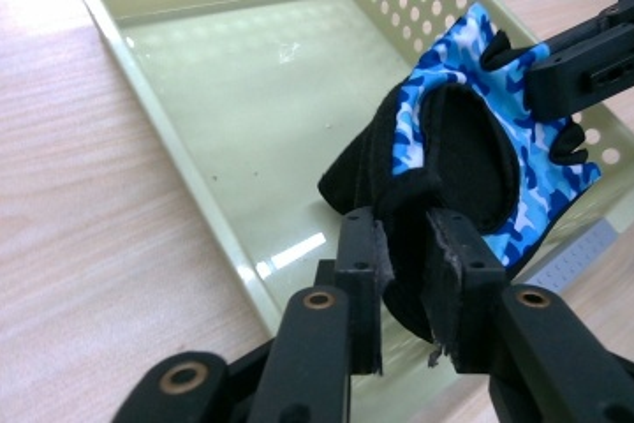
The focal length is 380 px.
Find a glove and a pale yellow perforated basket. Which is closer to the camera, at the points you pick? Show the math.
Glove: pixel (453, 150), depth ≈ 13.6 cm
Pale yellow perforated basket: pixel (263, 76), depth ≈ 25.8 cm
Comparison: 13.6 < 25.8
Answer: glove
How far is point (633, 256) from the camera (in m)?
0.279
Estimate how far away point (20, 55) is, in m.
0.216
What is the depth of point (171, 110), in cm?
22.4
